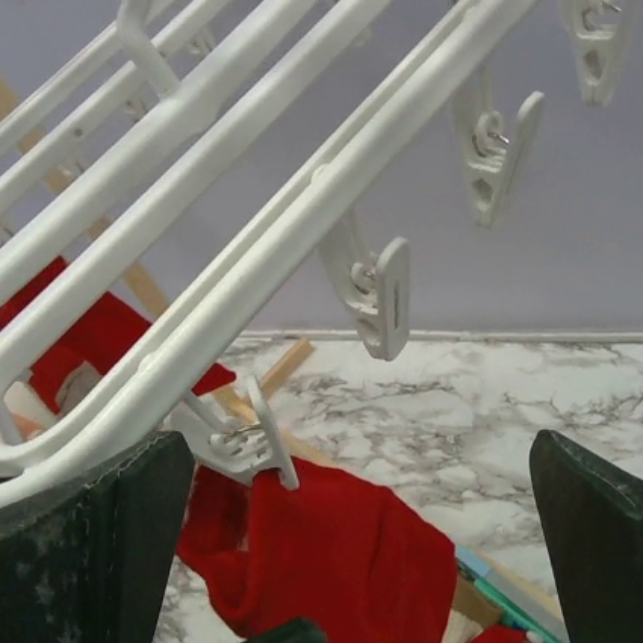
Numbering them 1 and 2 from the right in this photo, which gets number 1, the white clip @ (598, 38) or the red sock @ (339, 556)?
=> the white clip
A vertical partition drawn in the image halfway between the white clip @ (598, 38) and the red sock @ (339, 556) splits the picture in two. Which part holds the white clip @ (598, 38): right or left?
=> right
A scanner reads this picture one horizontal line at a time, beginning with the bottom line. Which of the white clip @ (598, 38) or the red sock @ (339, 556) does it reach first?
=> the red sock
